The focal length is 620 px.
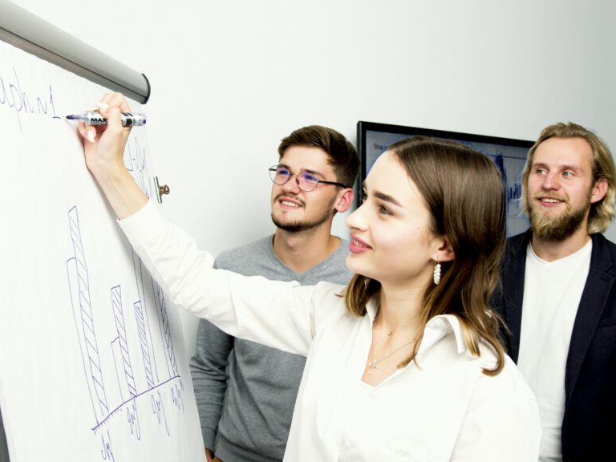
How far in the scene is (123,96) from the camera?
3.70 feet

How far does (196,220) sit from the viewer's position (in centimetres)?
189

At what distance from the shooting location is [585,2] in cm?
305

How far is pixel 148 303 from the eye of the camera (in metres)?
1.13

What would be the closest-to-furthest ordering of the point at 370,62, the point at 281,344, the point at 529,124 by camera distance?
the point at 281,344
the point at 370,62
the point at 529,124

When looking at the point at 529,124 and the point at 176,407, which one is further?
the point at 529,124

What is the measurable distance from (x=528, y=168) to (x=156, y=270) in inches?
61.4

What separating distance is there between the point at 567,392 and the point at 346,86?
1.24 meters

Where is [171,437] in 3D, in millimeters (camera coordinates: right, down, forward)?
(-244, 369, 1121)

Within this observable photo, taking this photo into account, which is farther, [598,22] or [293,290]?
[598,22]

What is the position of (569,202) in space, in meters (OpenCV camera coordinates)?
(0.84, -0.09, 1.97)

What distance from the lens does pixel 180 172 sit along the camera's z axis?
1847mm

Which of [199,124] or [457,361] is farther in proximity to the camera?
[199,124]

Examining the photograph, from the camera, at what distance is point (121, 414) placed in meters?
0.95

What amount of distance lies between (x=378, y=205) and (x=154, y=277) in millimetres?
429

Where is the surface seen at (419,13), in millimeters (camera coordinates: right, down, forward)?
(440, -861, 2444)

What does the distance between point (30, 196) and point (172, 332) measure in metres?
0.50

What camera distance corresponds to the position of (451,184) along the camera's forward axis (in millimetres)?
1138

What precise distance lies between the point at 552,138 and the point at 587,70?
1258 mm

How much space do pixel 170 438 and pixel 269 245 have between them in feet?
2.65

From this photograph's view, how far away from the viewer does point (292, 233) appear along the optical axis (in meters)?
1.76

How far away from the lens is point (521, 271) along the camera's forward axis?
1915mm

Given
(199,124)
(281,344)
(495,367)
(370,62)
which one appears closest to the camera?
(495,367)
